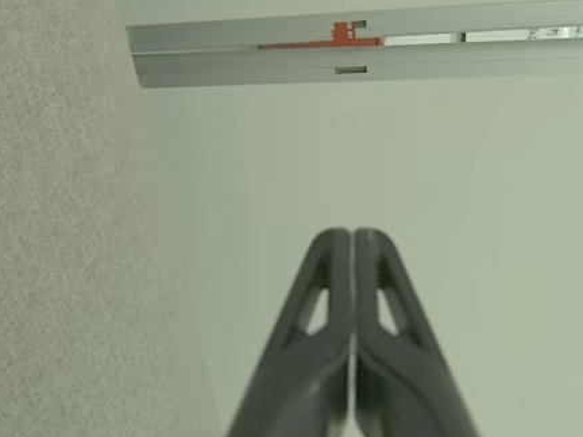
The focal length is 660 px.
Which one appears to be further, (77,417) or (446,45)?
(446,45)

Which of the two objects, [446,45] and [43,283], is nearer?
[43,283]

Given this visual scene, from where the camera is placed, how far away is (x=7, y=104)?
265 millimetres

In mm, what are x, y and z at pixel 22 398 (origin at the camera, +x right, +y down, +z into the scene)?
(-106, 72, 267)

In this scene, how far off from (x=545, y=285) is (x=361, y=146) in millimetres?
336

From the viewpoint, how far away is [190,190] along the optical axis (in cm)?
86.6

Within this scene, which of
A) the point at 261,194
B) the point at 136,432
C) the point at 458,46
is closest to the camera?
the point at 136,432

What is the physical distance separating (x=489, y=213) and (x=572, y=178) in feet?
0.365

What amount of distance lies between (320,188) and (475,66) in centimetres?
24.3

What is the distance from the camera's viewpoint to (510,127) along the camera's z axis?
2.527 feet

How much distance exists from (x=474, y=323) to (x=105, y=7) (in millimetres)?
733

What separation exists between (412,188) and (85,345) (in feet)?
1.886

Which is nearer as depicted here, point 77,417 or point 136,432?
point 77,417

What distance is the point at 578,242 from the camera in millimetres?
850

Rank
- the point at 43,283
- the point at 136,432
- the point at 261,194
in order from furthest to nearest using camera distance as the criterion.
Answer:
1. the point at 261,194
2. the point at 136,432
3. the point at 43,283

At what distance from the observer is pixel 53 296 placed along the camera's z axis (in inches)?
11.57

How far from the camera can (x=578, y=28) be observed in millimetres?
698

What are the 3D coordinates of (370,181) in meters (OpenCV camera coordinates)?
(0.103, -0.048, 0.830)

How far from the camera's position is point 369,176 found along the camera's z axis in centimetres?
82.6

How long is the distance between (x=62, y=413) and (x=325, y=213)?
58.9cm

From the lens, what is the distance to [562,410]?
3.373ft

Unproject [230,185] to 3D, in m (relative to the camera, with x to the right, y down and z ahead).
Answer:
(-0.076, -0.044, 0.854)

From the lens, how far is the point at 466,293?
914 millimetres
